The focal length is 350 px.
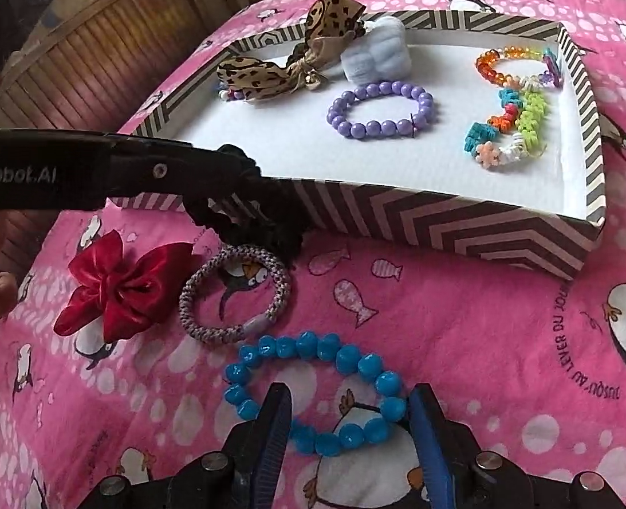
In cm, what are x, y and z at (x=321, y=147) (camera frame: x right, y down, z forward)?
(0.4, -6.7, 21.3)

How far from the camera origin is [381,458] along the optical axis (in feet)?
0.344

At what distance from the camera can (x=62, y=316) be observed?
18.2 centimetres

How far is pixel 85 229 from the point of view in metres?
0.285

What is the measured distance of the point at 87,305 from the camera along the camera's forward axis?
0.609ft

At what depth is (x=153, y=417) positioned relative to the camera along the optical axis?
5.77 inches

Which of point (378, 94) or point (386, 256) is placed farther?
point (378, 94)

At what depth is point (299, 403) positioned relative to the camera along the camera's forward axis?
12.8 cm

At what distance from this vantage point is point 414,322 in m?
0.130

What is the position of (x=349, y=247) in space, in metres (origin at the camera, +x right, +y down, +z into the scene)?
(0.016, -0.003, 0.162)

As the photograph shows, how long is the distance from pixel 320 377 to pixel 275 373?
0.020 meters

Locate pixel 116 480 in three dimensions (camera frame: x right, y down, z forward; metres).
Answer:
(-0.049, 0.051, 0.062)

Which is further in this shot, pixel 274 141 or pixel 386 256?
pixel 274 141

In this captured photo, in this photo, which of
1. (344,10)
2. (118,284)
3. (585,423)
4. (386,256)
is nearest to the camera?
(585,423)

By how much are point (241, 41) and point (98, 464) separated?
0.404m

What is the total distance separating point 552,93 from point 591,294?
0.155 meters

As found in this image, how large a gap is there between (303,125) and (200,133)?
0.108 metres

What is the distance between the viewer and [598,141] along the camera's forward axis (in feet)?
0.346

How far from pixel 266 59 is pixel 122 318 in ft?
1.034

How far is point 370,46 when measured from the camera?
216 mm

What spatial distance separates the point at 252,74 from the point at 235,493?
28.3cm

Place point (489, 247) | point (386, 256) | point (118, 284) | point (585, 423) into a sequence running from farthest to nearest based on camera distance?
1. point (118, 284)
2. point (386, 256)
3. point (489, 247)
4. point (585, 423)
